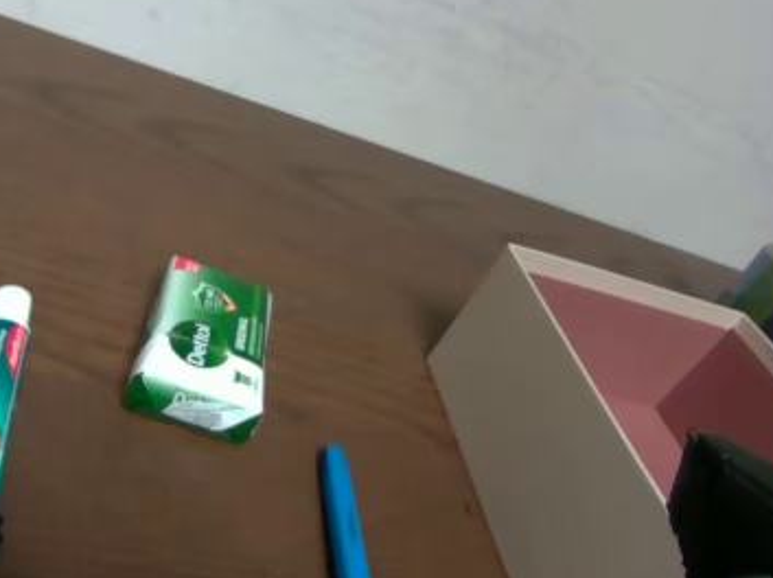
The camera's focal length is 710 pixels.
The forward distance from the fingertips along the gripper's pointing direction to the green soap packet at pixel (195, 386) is 16.7 cm.
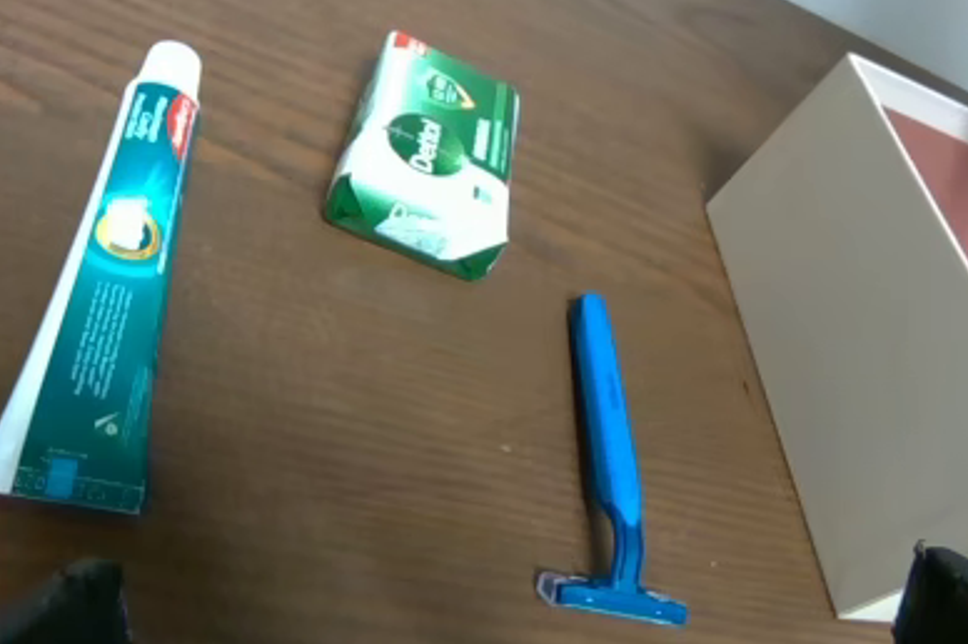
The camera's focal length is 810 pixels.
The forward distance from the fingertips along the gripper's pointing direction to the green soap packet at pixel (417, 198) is 17.3 cm.
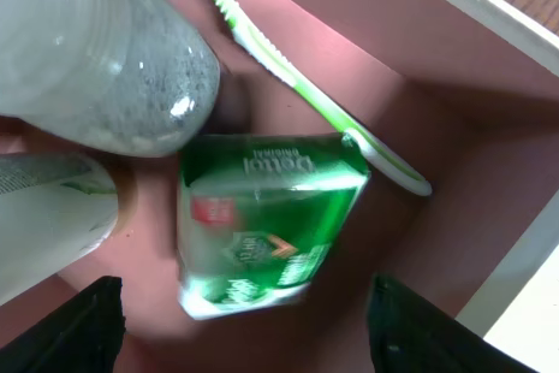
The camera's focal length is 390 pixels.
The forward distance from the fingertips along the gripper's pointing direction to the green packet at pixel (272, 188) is 3.6 cm.
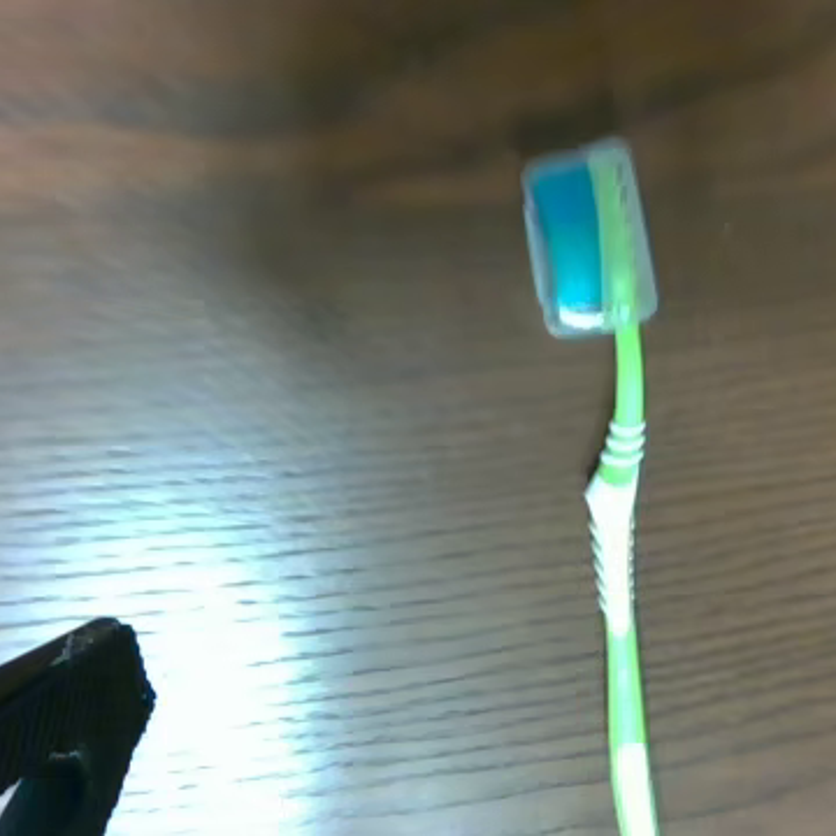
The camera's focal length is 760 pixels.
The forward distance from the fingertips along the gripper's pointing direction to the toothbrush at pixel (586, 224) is 7.3 cm.
